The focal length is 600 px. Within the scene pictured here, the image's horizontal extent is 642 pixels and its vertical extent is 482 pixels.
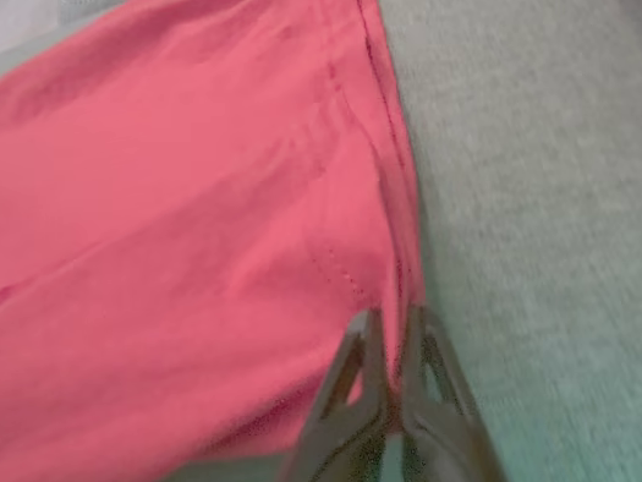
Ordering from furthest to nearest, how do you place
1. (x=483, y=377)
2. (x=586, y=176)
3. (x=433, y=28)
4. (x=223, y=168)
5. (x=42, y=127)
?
(x=42, y=127), (x=433, y=28), (x=223, y=168), (x=586, y=176), (x=483, y=377)

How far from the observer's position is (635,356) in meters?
0.119

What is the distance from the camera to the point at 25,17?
5.254 ft

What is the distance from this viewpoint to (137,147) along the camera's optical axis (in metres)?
0.216

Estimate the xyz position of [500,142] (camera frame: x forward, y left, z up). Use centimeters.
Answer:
(16.7, -5.1, 2.8)

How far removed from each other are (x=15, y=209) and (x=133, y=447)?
120mm

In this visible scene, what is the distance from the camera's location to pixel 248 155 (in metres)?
0.182

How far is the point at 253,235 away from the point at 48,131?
0.414 feet

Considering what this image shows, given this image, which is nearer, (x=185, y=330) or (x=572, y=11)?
(x=185, y=330)

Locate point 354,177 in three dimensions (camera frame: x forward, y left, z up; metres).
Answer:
(0.155, -0.009, 0.016)

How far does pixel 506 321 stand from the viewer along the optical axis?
13.4 cm

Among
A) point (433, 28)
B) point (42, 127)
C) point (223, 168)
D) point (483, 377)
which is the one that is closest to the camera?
point (483, 377)

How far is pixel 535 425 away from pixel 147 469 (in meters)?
0.082

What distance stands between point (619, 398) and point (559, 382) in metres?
0.012

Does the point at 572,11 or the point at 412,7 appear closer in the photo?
the point at 572,11

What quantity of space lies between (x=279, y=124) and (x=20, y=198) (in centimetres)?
9.7

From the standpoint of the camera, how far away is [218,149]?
19.6 centimetres

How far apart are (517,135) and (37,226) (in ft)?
0.502

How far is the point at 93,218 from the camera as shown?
7.72 inches

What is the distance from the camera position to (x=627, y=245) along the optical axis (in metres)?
0.134

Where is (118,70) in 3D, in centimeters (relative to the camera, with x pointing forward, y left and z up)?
(25.7, 8.1, 6.9)

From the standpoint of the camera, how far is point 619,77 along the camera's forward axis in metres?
0.168

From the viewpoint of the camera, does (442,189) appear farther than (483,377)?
Yes
